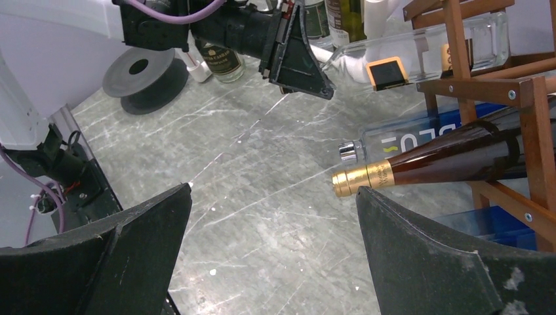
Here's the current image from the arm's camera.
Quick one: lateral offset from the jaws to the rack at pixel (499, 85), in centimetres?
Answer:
right by 18.6 centimetres
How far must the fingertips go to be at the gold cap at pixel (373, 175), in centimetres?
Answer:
~17.7 centimetres
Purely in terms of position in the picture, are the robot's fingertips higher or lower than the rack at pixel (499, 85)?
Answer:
lower
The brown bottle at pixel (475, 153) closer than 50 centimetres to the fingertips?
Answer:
yes
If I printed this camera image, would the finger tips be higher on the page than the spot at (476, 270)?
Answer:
yes
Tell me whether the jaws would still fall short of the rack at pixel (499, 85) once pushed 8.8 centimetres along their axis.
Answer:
yes
